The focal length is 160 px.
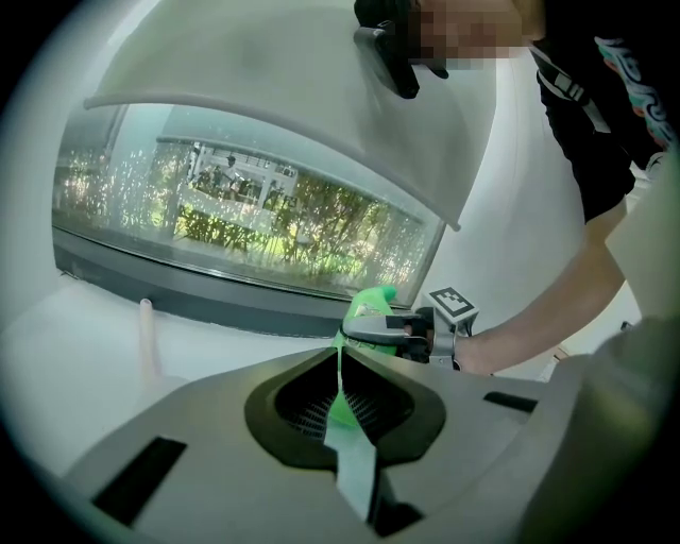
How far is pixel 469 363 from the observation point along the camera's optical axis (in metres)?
0.151

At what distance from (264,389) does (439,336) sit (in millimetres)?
183

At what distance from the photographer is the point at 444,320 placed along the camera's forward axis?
0.565ft

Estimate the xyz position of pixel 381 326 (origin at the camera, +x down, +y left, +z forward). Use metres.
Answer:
(0.068, -0.049, 0.184)

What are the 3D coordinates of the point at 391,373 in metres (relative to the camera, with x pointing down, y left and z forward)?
(0.048, -0.023, 0.065)

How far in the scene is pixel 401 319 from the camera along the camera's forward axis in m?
0.188

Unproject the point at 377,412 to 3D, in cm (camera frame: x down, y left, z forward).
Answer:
(7.3, -1.9, 6.6)

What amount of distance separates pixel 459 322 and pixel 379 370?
0.533 feet

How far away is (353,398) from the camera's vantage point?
0.088 meters

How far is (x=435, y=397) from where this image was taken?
46 millimetres

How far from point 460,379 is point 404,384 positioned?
26mm

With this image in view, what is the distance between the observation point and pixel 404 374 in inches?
2.47

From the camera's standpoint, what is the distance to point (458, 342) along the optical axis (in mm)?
168

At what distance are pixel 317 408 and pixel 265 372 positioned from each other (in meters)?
0.041

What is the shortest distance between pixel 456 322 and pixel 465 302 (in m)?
0.055

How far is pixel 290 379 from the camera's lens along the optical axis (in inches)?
2.43

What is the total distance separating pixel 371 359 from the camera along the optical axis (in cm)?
8.0
